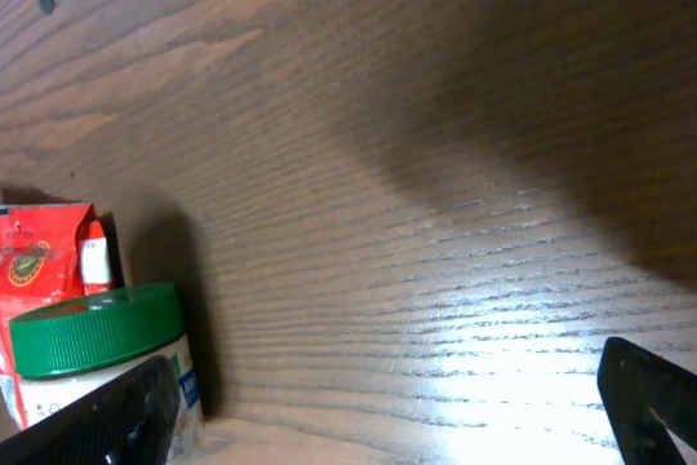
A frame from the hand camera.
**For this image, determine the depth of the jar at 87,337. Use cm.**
16.7 centimetres

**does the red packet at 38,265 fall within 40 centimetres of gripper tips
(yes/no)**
yes

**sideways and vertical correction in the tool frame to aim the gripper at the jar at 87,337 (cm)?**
left: 11.7 centimetres; down: 3.8 centimetres

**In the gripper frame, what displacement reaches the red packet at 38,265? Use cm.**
left: 18.9 centimetres; down: 4.2 centimetres; forward: 12.9 centimetres

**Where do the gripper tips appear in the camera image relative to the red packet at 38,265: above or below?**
below

